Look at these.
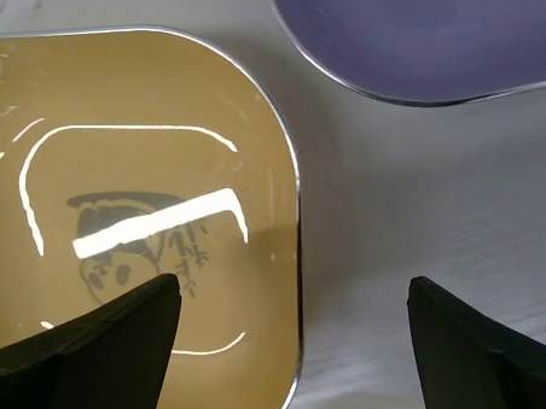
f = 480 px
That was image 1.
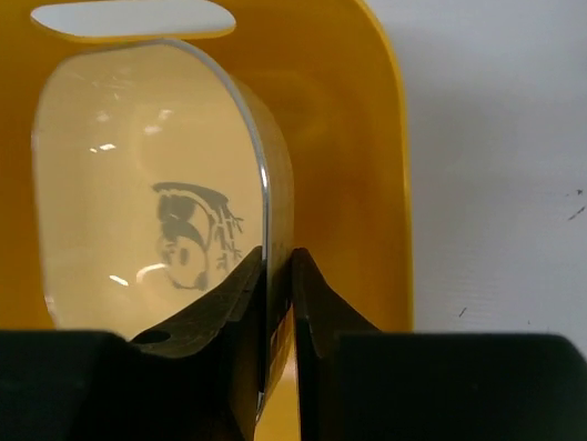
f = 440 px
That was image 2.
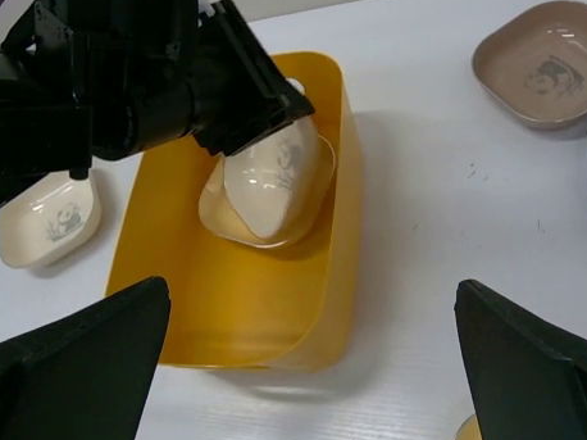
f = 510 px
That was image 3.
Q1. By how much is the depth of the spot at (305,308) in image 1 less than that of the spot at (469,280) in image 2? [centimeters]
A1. 6.1

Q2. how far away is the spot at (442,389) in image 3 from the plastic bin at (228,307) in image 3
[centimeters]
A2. 23.2

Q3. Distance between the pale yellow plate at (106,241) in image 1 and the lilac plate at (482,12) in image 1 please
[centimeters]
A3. 16.2

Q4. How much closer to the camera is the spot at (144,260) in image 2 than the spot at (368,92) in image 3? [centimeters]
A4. 38.2

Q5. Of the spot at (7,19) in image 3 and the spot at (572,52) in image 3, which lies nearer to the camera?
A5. spot at (572,52) in image 3

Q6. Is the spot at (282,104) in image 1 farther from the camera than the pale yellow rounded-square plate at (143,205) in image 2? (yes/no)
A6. No

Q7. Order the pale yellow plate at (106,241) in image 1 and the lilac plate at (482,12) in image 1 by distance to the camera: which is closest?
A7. lilac plate

